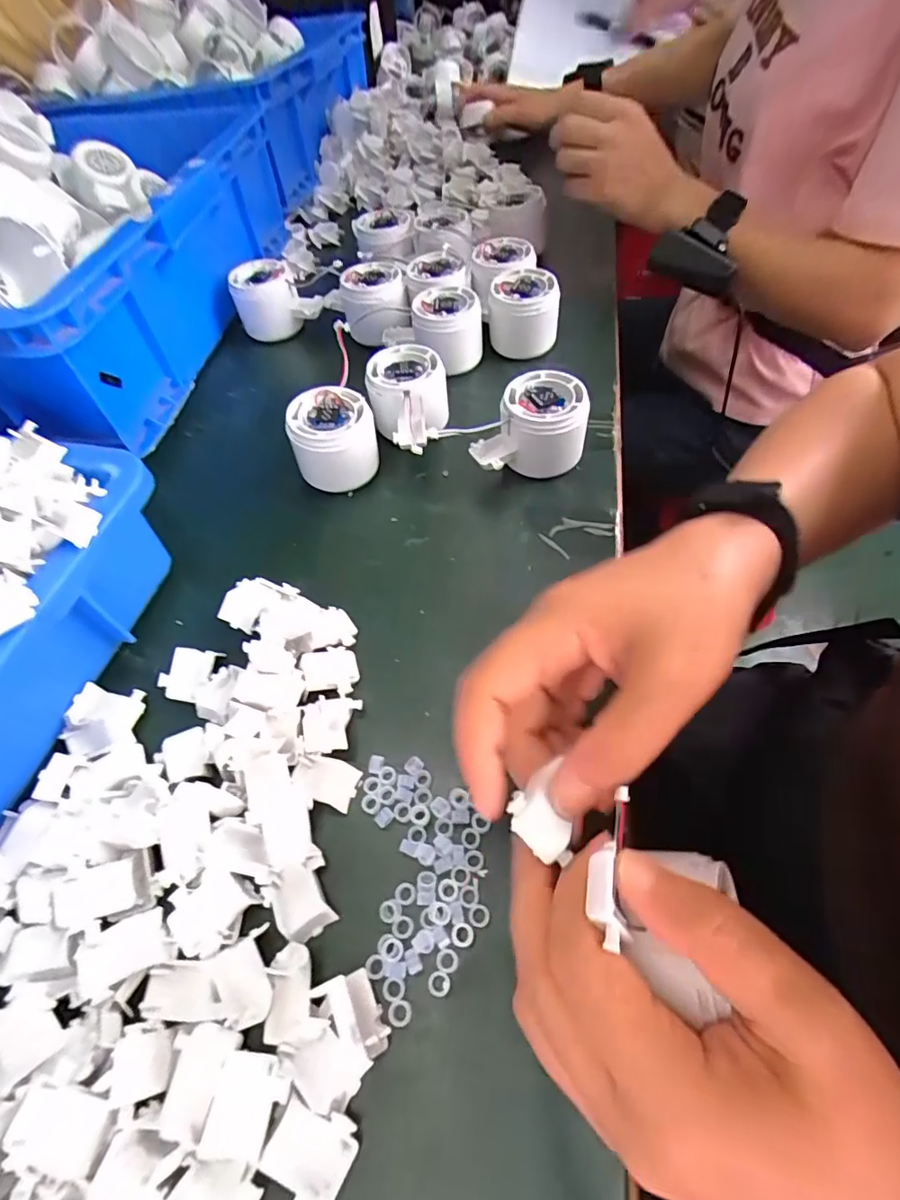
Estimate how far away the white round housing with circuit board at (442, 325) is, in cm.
45.4
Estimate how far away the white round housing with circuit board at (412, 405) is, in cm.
39.9
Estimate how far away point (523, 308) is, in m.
0.43
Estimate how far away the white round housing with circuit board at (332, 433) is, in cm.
37.9
